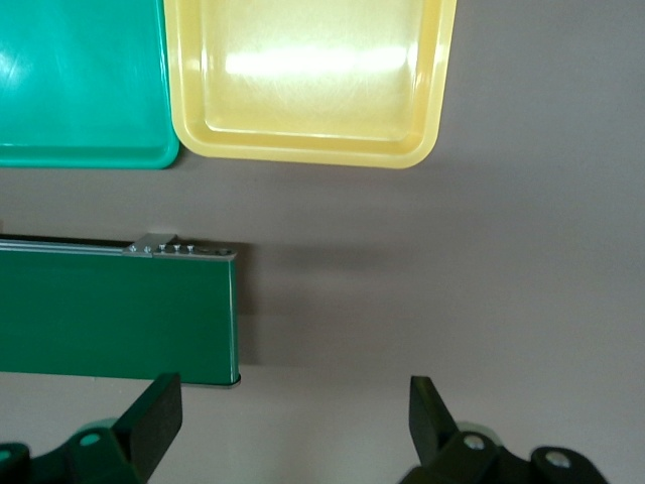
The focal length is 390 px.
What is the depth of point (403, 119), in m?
0.405
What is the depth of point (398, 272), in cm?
46.1
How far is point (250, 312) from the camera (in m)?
0.485
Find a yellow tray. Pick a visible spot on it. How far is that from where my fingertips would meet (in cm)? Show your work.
Where the fingertips would meet: at (299, 385), depth ~ 16.4 cm
Yellow tray: at (305, 81), depth ~ 39.6 cm
Ahead = object depth - fingertip depth = 39.6 - 16.4 = 23.2 cm
Right of the fingertips ~ -0.9 cm
Down from the fingertips ~ -22.5 cm
Distance = sqrt(ahead**2 + right**2 + down**2) = sqrt(23.2**2 + (-0.9)**2 + (-22.5)**2) = 32.3 cm
